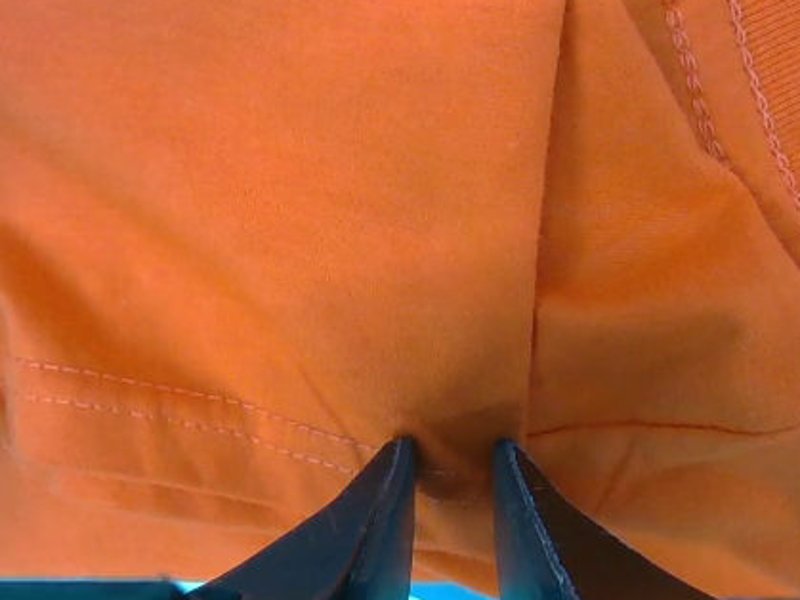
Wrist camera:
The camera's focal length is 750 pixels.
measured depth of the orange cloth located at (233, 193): 13.3 centimeters.
